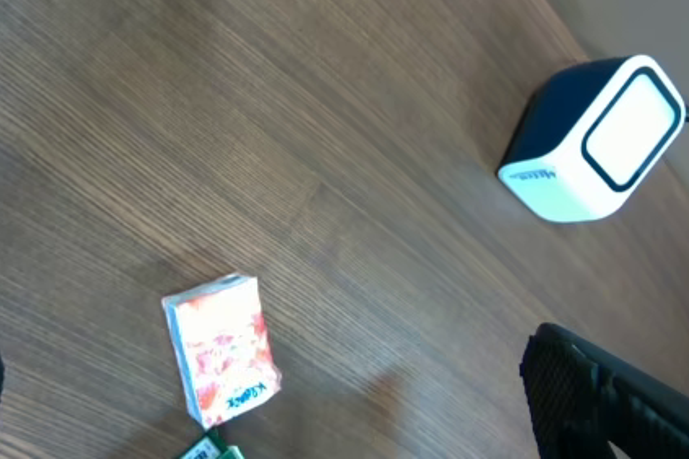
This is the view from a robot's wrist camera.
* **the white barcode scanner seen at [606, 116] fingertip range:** 39.7 cm.
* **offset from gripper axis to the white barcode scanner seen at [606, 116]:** 25.4 cm to the right, 6.6 cm down.
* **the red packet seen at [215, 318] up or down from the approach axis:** Down.
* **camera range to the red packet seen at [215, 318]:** 29.2 cm.
